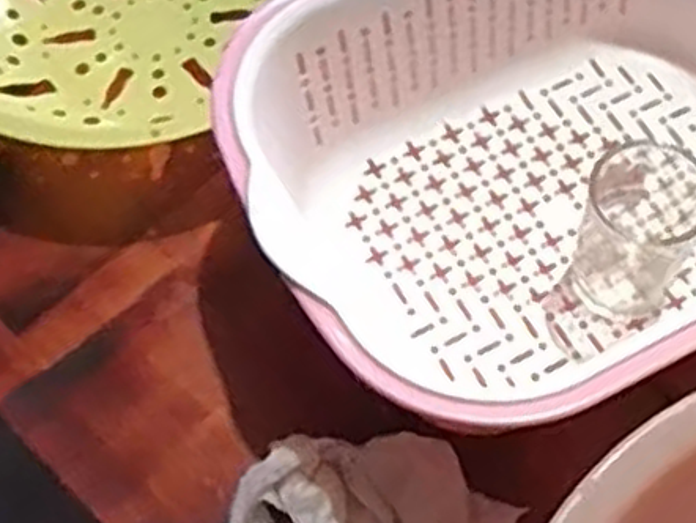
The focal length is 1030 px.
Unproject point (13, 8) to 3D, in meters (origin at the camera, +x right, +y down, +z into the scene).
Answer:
(-0.195, -0.148, 0.620)

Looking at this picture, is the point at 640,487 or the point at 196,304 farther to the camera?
the point at 196,304

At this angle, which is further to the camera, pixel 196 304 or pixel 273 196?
pixel 196 304

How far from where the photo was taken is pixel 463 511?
1.478ft

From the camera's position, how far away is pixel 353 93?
529 mm

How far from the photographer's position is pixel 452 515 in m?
0.449

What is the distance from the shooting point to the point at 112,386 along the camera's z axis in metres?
0.513

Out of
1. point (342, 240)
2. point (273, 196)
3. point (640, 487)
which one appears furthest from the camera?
point (342, 240)

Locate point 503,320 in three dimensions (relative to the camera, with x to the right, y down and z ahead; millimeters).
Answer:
(77, 29, 502)

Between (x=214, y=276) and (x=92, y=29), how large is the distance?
187mm

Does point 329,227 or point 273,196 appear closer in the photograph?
point 273,196

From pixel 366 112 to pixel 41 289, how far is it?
0.625ft

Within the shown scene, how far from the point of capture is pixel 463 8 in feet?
1.705

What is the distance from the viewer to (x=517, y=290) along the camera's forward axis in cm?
51.0

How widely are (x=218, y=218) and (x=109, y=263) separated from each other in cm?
6.0

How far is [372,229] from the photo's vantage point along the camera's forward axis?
0.531 m

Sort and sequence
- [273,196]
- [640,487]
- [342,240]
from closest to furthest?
[640,487] → [273,196] → [342,240]

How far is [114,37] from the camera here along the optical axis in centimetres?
62.1

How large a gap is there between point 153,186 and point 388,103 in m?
0.135

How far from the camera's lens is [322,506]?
446 millimetres

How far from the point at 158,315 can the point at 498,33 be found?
23.1 centimetres

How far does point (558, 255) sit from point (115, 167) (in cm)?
24.5

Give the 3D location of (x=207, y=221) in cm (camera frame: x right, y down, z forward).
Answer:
(-7.4, -2.1, 55.1)
